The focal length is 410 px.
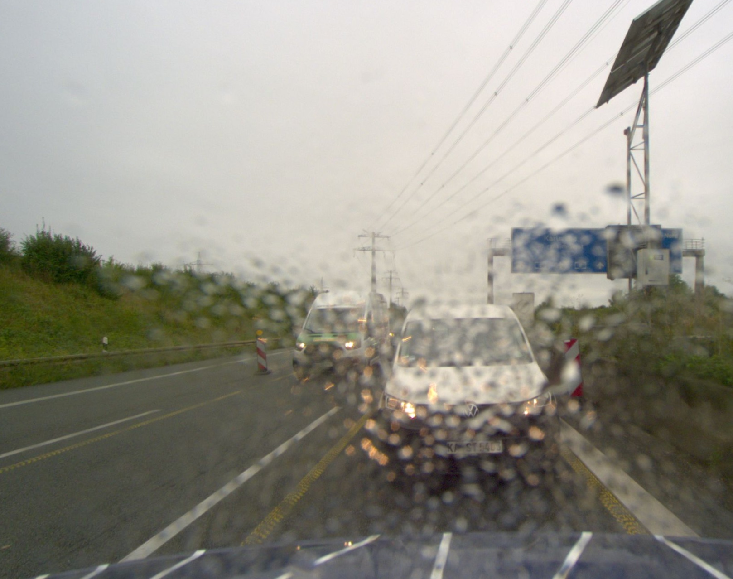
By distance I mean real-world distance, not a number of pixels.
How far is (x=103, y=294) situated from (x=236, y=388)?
72.3ft

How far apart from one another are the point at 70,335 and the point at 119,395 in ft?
39.1

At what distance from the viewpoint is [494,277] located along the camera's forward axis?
123 feet

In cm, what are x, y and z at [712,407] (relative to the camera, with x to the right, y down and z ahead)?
(354, 118, 351)

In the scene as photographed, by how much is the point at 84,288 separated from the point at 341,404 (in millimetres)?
26283

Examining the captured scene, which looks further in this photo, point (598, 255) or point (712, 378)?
point (598, 255)

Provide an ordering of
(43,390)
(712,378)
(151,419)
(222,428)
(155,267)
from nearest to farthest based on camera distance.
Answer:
(712,378), (222,428), (151,419), (43,390), (155,267)

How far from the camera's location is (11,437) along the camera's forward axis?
308 inches

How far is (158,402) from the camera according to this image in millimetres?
10767

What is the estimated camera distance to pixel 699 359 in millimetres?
5625

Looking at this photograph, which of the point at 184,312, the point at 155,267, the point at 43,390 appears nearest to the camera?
the point at 43,390

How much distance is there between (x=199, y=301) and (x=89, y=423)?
3150 cm

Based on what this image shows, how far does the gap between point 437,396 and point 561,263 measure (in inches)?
1455

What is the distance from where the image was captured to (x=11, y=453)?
6824 mm

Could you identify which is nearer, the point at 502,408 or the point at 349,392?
the point at 502,408

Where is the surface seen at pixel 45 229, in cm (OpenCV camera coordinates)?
(-1929, -352, 3096)

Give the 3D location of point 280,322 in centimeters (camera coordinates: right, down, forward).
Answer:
(-867, 372, 4782)

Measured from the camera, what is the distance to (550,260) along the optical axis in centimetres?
3627

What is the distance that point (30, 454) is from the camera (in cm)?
667

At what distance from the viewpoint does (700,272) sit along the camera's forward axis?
3377 cm

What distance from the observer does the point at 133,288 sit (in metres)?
34.3

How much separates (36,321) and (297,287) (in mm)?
48621

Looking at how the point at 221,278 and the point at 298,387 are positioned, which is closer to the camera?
the point at 298,387
